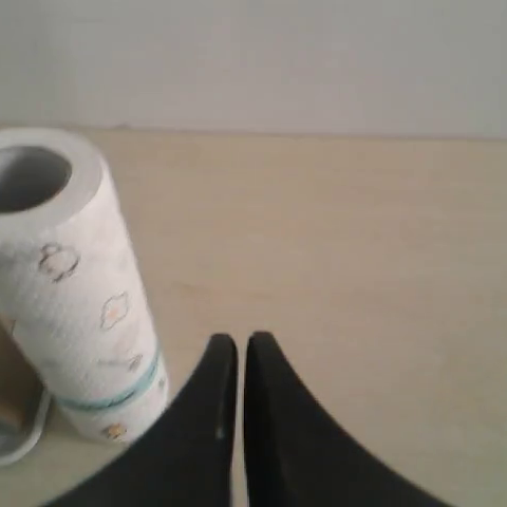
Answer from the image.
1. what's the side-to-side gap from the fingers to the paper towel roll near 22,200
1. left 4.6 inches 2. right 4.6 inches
1.
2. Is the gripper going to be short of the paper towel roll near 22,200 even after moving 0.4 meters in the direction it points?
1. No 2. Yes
1.
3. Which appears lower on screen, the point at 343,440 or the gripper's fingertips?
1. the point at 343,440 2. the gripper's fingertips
1.
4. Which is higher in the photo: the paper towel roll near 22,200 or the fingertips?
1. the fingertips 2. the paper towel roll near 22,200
2.
